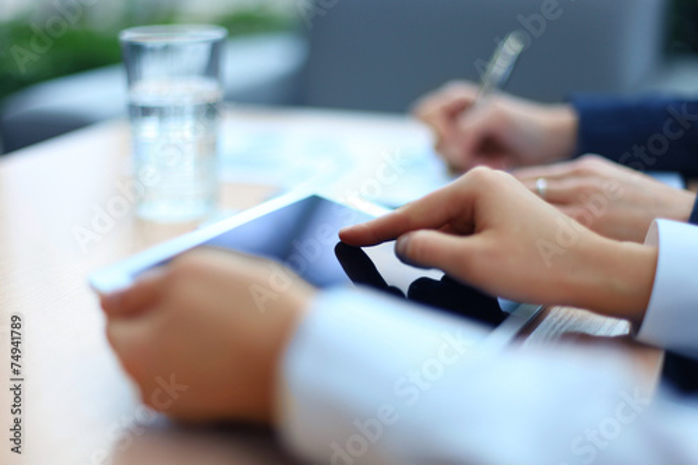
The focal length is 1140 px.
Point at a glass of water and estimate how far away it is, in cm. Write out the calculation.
Position in the image: (175, 117)
Edge pixels: (173, 25), (176, 221)
Span in pixels = √((176 - 173)² + (221 - 25)²) = 196 px
Real span ≈ 13.4 cm
Distance from the camera = focal length · real span / span in pixels = 1140 · 13.4 / 196 = 77.9 cm
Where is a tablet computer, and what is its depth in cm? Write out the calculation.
Position in the image: (324, 260)
Edge pixels: (98, 272), (538, 306)
Span in pixels = √((538 - 98)² + (306 - 272)²) = 441 px
Real span ≈ 22.7 cm
Distance from the camera = focal length · real span / span in pixels = 1140 · 22.7 / 441 = 58.7 cm
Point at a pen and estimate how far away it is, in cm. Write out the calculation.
Position in the image: (497, 73)
Edge pixels: (448, 172), (518, 31)
Span in pixels = √((518 - 448)² + (172 - 31)²) = 157 px
Real span ≈ 14.0 cm
Distance from the camera = focal length · real span / span in pixels = 1140 · 14.0 / 157 = 101.7 cm
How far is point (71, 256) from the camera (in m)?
0.689
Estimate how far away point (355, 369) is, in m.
0.478
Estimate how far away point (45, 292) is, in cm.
63.5
